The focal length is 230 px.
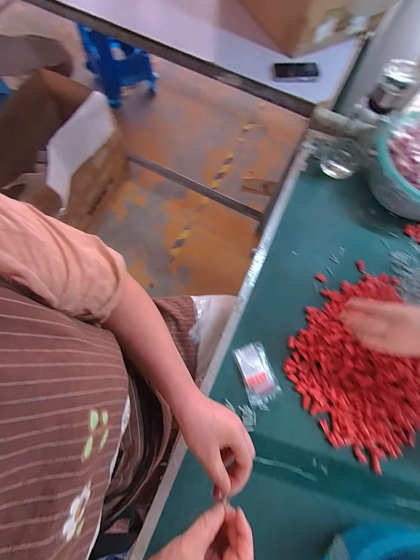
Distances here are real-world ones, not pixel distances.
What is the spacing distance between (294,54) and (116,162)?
0.979 m

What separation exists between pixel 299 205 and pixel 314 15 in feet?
2.009

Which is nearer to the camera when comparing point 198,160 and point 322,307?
point 322,307

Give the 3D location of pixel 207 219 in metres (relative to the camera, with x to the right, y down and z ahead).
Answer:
(-0.018, -0.368, 1.381)

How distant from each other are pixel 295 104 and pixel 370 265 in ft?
1.791

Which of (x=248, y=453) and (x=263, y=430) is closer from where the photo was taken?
(x=248, y=453)

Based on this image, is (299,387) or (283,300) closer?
(299,387)

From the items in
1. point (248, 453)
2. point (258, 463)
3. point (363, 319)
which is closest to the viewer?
point (248, 453)

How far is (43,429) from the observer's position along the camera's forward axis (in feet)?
0.528

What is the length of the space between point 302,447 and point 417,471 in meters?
0.216

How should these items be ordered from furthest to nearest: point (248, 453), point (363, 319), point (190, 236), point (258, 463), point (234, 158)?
point (234, 158)
point (190, 236)
point (258, 463)
point (363, 319)
point (248, 453)

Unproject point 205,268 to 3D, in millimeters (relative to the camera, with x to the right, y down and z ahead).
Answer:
(-24, -68, 1292)

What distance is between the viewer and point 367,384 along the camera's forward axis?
0.429 metres

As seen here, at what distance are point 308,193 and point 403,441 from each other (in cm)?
57.1

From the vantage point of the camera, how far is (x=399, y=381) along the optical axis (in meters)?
0.414

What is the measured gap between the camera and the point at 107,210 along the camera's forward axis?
1.388m

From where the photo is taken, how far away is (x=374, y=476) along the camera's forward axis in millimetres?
414

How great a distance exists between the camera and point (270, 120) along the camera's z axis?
1.660 meters

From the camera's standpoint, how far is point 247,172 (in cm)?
152.3

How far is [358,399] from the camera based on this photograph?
0.432m

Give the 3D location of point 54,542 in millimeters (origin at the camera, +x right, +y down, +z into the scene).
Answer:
(-106, 179, 154)

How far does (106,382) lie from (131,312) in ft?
0.372

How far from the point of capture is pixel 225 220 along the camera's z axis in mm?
1348
